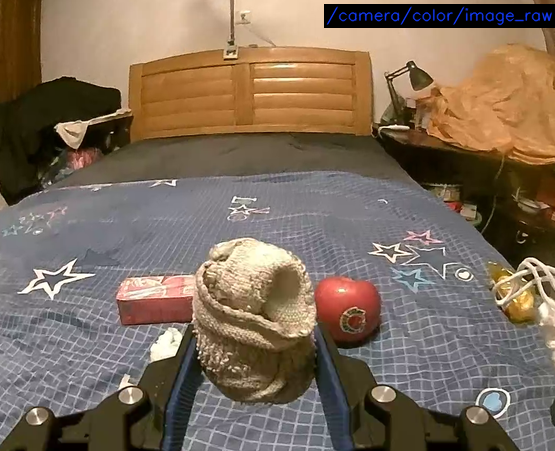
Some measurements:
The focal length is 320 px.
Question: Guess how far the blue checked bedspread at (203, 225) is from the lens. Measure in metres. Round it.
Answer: 0.66 metres

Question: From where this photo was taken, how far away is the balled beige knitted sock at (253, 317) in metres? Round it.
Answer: 0.10 metres

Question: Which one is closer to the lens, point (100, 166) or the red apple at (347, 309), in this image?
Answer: the red apple at (347, 309)

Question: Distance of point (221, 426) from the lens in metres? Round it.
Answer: 0.23 metres

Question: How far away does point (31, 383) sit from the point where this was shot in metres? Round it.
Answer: 0.23 metres

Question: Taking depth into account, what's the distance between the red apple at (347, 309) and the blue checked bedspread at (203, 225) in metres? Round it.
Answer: 0.42 metres

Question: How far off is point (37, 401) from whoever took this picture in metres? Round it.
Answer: 0.22 metres

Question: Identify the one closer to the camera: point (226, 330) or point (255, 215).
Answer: point (226, 330)

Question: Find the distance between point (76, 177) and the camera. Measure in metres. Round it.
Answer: 1.23 metres

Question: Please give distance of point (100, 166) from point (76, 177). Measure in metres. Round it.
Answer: 0.14 metres

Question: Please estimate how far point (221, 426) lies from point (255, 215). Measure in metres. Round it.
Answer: 0.52 metres

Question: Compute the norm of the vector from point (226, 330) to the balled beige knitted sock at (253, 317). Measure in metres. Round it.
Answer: 0.01 metres

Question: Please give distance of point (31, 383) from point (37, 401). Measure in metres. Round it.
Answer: 0.03 metres

